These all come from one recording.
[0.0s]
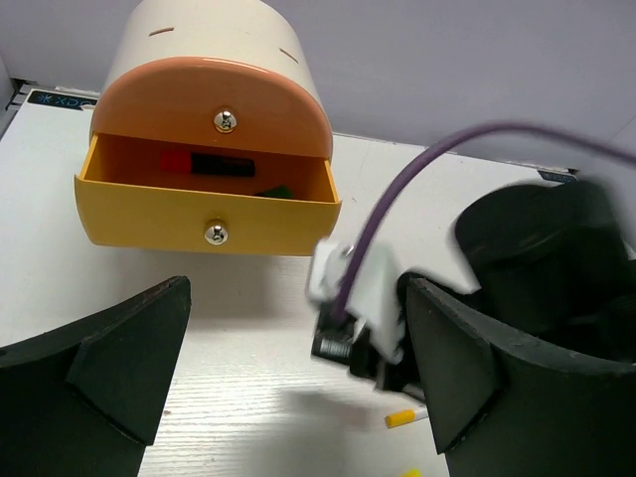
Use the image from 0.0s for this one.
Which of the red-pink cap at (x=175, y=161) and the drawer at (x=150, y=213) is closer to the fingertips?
drawer
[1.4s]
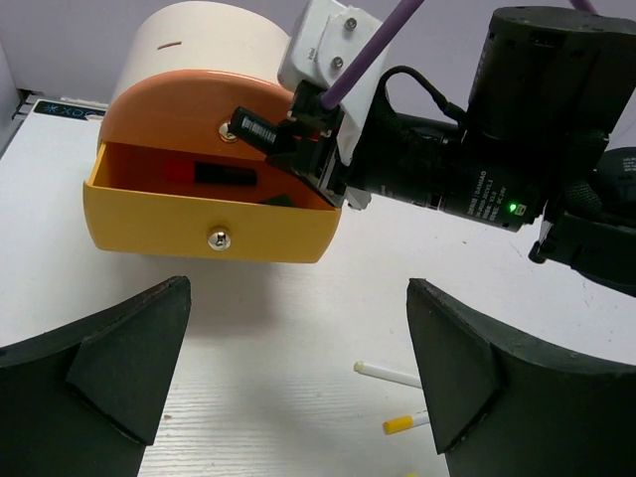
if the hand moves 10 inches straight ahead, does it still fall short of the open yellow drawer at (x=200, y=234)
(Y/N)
N.
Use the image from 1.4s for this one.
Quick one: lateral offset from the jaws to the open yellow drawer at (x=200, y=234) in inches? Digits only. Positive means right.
-4
